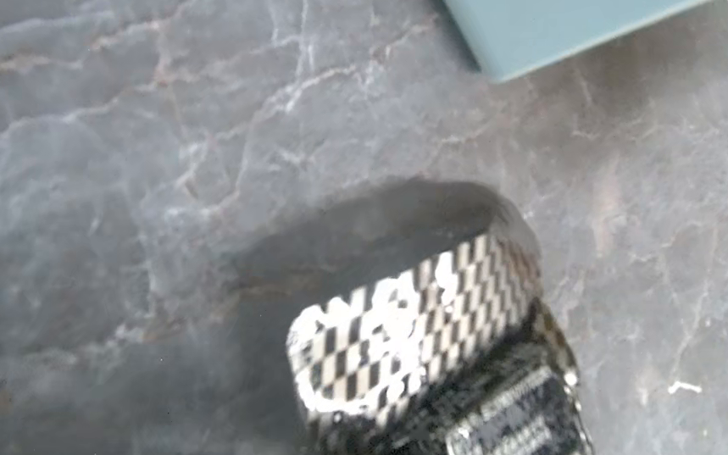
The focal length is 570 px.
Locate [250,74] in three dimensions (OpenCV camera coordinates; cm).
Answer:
(-2.1, -2.6, 10.2)

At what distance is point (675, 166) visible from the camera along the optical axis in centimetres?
17.1

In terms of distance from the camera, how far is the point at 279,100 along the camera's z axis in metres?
0.105

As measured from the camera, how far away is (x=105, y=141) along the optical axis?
0.290 ft

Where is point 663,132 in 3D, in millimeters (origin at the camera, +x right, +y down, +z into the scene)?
(87, -26, 168)

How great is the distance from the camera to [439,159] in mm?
124

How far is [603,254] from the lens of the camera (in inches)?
5.94

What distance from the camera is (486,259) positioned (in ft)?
0.377

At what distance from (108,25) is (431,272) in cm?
6.9

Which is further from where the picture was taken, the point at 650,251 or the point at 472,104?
the point at 650,251

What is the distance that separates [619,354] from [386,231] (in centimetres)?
7.7

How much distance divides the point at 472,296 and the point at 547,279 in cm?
3.7

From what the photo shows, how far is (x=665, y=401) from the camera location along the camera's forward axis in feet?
0.525

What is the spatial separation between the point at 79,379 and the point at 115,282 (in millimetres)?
14

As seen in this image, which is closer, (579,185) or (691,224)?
(579,185)

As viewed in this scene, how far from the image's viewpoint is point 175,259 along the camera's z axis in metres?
0.093

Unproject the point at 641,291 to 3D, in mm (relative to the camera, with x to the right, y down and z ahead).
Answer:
(75, 16, 158)

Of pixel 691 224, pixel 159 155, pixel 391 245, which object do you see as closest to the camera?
pixel 159 155

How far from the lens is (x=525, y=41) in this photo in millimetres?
110

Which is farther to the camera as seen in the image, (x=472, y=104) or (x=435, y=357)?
(x=472, y=104)

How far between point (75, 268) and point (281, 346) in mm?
36

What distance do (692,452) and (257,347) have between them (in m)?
0.134

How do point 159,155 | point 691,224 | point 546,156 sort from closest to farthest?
point 159,155, point 546,156, point 691,224
